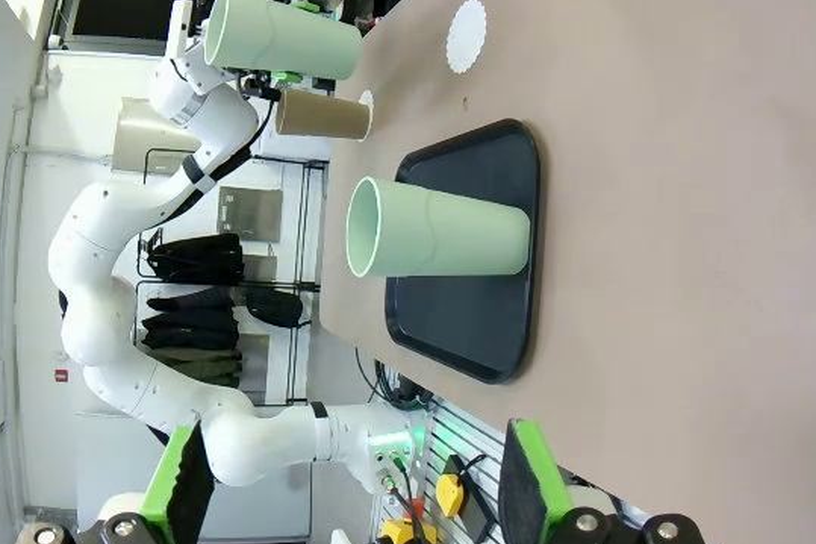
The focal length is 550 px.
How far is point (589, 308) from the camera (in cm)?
41.7
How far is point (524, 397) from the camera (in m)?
0.49
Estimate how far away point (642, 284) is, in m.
0.36
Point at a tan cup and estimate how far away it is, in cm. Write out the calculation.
Location: (303, 112)
Endpoints: (322, 135), (324, 96)
Size in the image = sqrt((324 - 322)^2 + (135 - 96)^2) = 39 px
Real size: about 6.9 cm
Distance from the camera = focal length * real size / size in the image = 550 * 6.9 / 39 = 97.3 cm
